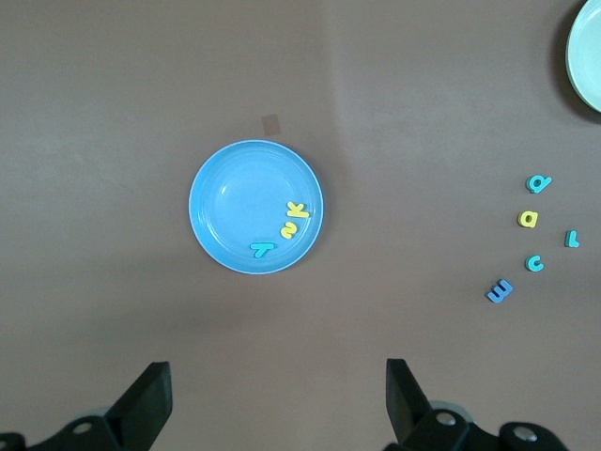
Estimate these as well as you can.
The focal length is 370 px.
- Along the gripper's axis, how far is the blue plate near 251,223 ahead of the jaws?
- 15.7 in forward.
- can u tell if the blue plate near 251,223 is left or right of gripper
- My answer: left.
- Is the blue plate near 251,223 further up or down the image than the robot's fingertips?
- The blue plate near 251,223 is further up in the image.
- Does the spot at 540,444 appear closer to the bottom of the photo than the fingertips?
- Yes.
